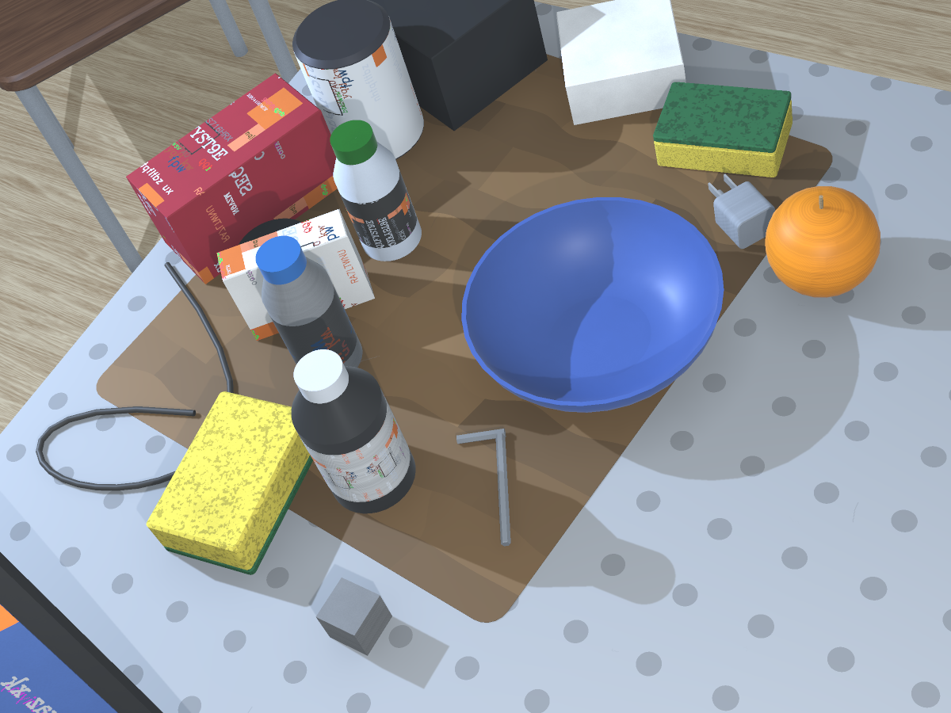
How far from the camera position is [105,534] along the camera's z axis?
94.0 cm

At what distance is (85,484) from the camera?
0.962 m

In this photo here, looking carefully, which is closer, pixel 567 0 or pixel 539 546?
pixel 539 546

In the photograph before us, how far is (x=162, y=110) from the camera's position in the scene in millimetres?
2674

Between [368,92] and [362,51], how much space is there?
0.113 ft

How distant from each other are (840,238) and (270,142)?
1.343ft

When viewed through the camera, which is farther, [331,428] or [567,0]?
[567,0]

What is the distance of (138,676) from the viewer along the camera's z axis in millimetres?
871

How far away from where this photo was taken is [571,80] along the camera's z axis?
103.9cm

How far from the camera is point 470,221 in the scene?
1.035m

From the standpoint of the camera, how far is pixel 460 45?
3.429 ft

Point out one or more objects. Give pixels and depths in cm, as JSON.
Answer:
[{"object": "hex key", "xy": [501, 475], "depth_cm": 89.3}]

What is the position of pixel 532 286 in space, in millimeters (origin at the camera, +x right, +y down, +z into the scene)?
(39, -48, 967)

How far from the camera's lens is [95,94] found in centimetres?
274.6

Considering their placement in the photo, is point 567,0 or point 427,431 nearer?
point 427,431

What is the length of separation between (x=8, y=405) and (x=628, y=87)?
157.5 centimetres

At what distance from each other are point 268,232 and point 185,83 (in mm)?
1762

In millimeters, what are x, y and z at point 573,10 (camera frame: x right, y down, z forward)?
(75, -267, 1084)
